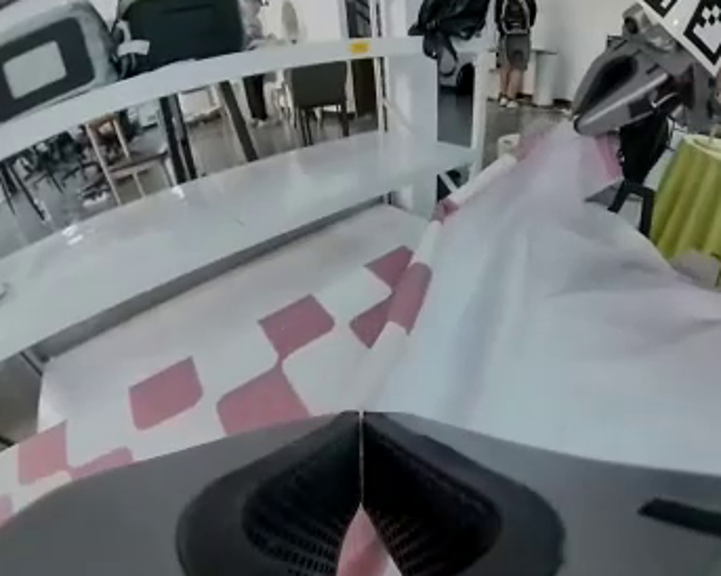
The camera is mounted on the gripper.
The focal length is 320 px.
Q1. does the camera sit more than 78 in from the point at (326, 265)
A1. No

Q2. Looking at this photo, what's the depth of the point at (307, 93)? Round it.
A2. Roughly 186 cm

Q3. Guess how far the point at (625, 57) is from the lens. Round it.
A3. Roughly 21 cm

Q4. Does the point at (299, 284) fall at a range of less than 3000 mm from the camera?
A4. Yes

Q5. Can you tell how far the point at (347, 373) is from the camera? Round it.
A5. Roughly 27 cm

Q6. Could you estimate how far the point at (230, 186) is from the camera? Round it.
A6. Roughly 101 cm

